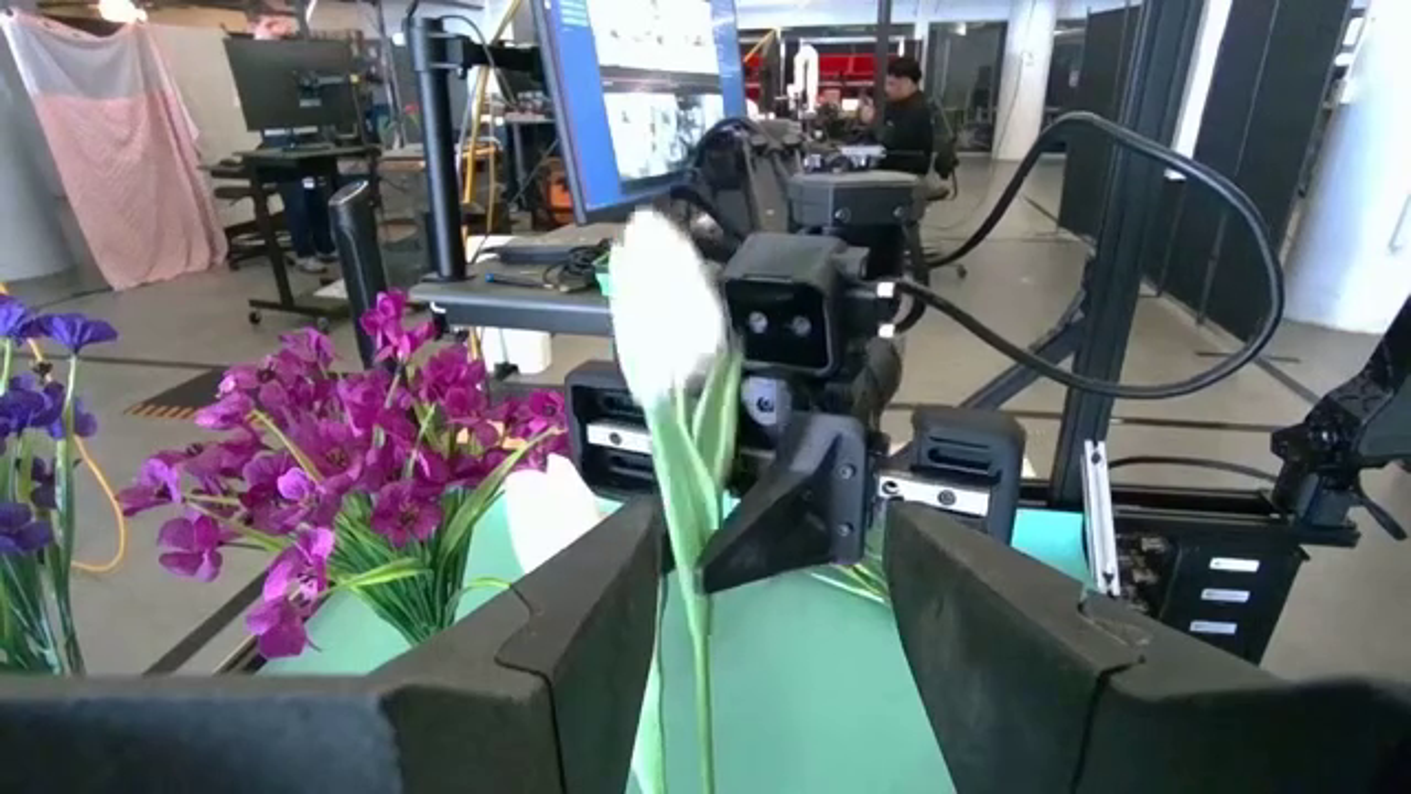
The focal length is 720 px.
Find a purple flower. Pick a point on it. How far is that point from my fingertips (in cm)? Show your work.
Where the fingertips would meet: at (778, 528), depth ≈ 11.0 cm
Purple flower: at (404, 514), depth ≈ 32.9 cm
Forward = object depth - fingertip depth = 32.9 - 11.0 = 21.9 cm
Right of the fingertips ≈ -15.3 cm
Down from the fingertips ≈ 3.2 cm
Straight-line distance = sqrt(forward^2 + right^2 + down^2) = sqrt(21.9^2 + (-15.3)^2 + 3.2^2) = 26.9 cm
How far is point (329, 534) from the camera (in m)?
0.298
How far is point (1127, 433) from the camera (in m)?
2.864
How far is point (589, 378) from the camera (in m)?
0.302
